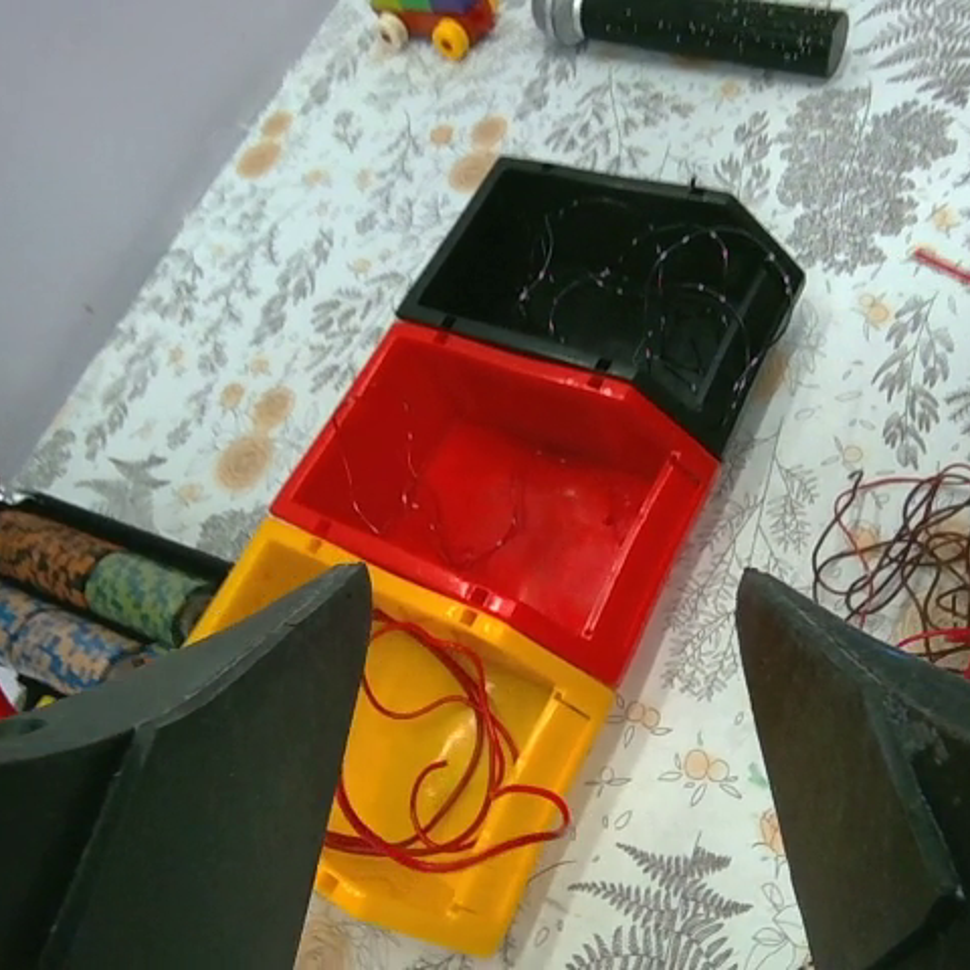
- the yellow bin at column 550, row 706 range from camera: 33.9 centimetres
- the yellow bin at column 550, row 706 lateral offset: left 0.3 centimetres
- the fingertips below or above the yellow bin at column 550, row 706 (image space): above
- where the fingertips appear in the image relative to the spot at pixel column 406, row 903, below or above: above
